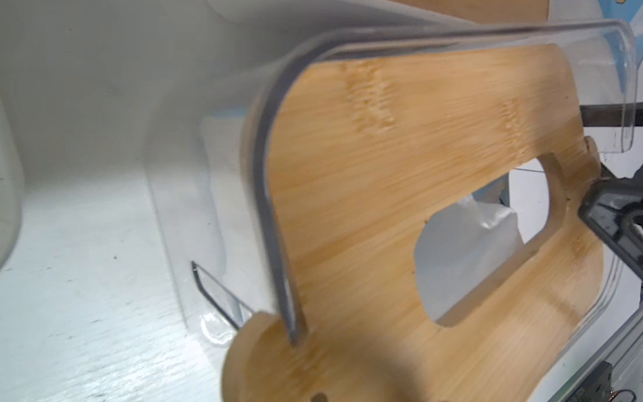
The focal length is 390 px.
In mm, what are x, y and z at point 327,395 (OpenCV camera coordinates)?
(2, 36, 79)

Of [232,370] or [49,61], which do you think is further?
[49,61]

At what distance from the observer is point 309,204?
7.9 cm

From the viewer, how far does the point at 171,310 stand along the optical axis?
17.3cm

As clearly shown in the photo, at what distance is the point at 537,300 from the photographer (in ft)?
0.440

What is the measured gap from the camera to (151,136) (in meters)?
0.160

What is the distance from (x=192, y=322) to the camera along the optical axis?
17.6 cm

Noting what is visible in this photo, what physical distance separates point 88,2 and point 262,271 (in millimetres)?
122

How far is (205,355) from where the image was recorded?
0.605 feet

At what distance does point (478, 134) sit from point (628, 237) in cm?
8.6

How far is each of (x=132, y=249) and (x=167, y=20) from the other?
8.4 centimetres

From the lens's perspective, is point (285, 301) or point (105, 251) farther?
point (105, 251)

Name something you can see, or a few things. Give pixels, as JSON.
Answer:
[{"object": "tissue paper", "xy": [465, 231]}]

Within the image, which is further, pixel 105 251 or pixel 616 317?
pixel 616 317

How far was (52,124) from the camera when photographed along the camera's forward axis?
0.469 feet

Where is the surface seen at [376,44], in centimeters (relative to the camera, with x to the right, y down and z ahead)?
(1.3, -3.4, 9.0)

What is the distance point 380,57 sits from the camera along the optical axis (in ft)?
0.298

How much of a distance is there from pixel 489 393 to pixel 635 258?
0.086m
